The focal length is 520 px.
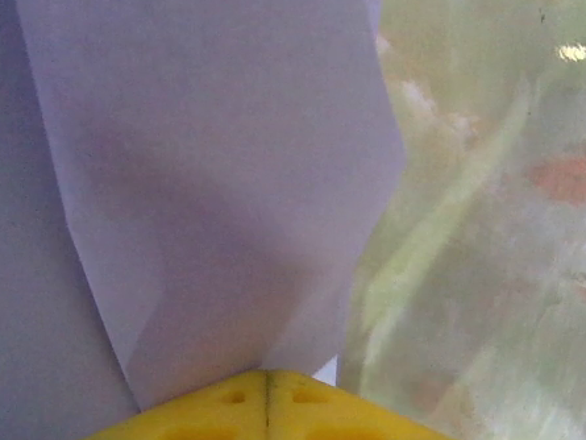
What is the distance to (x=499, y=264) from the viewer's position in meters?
0.172

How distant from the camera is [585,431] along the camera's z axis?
352 mm

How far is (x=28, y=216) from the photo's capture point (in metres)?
0.059

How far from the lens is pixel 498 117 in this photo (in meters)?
0.148

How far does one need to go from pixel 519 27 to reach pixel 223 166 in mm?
113

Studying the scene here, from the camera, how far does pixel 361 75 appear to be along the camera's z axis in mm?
91

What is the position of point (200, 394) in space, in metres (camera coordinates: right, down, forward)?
(-0.014, 0.027, 0.081)

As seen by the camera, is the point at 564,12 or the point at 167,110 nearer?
the point at 167,110

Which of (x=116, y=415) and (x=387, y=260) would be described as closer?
(x=116, y=415)

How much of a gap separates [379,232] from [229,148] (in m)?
0.052

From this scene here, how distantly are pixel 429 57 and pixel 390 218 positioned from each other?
36 mm

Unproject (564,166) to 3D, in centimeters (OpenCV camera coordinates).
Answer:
(10.3, -2.0, 20.1)

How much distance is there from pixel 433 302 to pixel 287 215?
0.072 metres

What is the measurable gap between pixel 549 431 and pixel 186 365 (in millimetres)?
261

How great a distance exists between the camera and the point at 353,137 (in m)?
0.097

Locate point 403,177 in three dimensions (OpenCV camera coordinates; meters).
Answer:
(0.025, -0.010, 0.117)

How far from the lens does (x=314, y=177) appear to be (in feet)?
0.296

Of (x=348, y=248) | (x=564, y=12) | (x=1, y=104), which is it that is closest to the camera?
(x=1, y=104)

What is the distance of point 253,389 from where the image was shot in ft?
0.271

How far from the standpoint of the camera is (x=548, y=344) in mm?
238

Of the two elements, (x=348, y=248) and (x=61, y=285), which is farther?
(x=348, y=248)

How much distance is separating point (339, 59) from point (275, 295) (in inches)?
1.62

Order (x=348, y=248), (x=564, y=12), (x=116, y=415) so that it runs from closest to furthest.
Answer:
(x=116, y=415)
(x=348, y=248)
(x=564, y=12)
